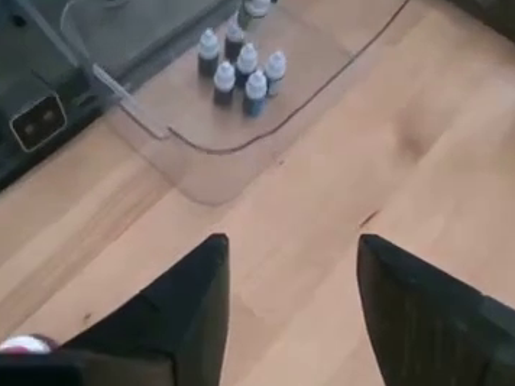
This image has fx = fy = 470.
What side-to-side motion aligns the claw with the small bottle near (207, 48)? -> left by 4.0 centimeters
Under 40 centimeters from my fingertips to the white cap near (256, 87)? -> yep
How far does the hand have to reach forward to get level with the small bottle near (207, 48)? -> about 32.9 centimeters
